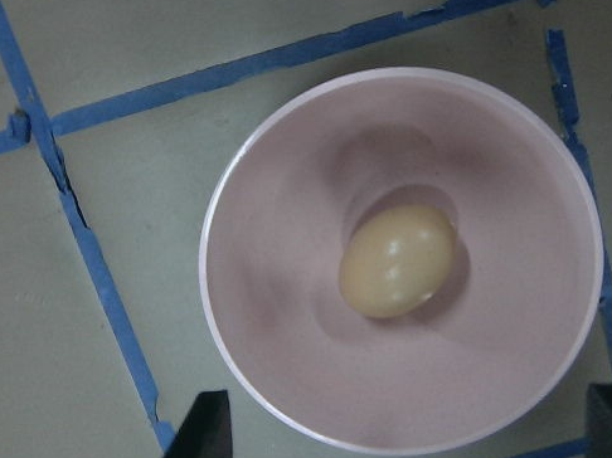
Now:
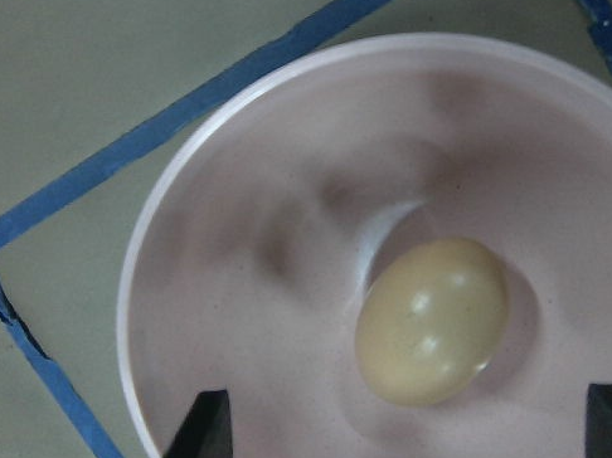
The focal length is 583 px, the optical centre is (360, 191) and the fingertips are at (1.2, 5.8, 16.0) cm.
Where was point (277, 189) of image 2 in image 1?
[314, 144]
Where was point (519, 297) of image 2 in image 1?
[459, 261]
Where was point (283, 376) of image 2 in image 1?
[282, 280]
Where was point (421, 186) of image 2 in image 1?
[412, 166]
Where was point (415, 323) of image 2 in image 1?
[386, 257]
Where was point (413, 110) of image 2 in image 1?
[426, 115]
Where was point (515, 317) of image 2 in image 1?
[451, 272]
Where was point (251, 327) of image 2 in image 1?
[268, 238]
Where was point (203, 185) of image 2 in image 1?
[279, 133]
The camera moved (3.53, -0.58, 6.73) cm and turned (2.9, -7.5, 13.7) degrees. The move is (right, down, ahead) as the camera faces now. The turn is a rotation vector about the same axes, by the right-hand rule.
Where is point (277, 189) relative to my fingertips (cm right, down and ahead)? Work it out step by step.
Same point in image 1: (314, 144)
Lens distortion: small
Without the rotation = (314, 144) rotated by (-2.9, 7.5, -13.7) degrees = (383, 177)
Parallax in x = 383 - 277 = 106 px
Pixels from centre = 383 - 360 = 23 px
Depth = (focal length * move right - pixels from centre * move ahead) / parallax = (583 * 3.53 - 23 * 6.73) / 106 = (2057.99 - 154.79) / 106 = 1903.2 / 106 = 18.0 cm
Right of the camera = (x - centre x) * depth / focal length = (277 - 360) * 18.0 / 583 = -2.6 cm
Down from the camera = (y - centre y) * depth / focal length = (189 - 191) * 18.0 / 583 = -0.1 cm
Offset = (right, down, depth) - fingertips = (-2.6, -0.1, 18.0) - (1.2, 5.8, 16.0) = (-3.8, -5.9, 2.0) cm
Between the fingers? no
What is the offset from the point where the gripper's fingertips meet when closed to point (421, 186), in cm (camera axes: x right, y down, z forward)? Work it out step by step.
Same point in image 1: (412, 166)
Lens distortion: small
Without the rotation = (412, 166) rotated by (-2.9, 7.5, -13.7) degrees = (485, 174)
Parallax in x = 485 - 421 = 64 px
Pixels from centre = 485 - 360 = 125 px
Depth = (focal length * move right - pixels from centre * move ahead) / parallax = (583 * 3.53 - 125 * 6.73) / 64 = (2057.99 - 841.25) / 64 = 1216.74 / 64 = 19.0 cm
Right of the camera = (x - centre x) * depth / focal length = (421 - 360) * 19.0 / 583 = 2.0 cm
Down from the camera = (y - centre y) * depth / focal length = (186 - 191) * 19.0 / 583 = -0.2 cm
Offset = (right, down, depth) - fingertips = (2.0, -0.2, 19.0) - (1.2, 5.8, 16.0) = (0.8, -6.0, 3.0) cm
Between the fingers? no
